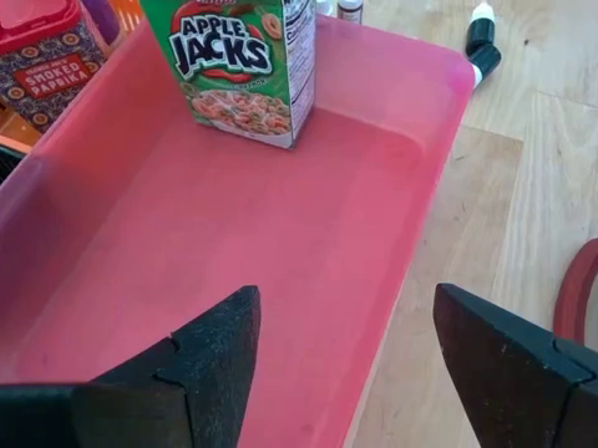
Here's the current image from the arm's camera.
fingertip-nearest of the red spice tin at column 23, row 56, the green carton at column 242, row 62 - the green carton
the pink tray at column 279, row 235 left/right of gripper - left
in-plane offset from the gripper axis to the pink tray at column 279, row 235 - left by 0.027 metres / down by 0.032 metres
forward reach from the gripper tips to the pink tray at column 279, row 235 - 0.130 metres
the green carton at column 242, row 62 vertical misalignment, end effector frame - up by 0.065 metres
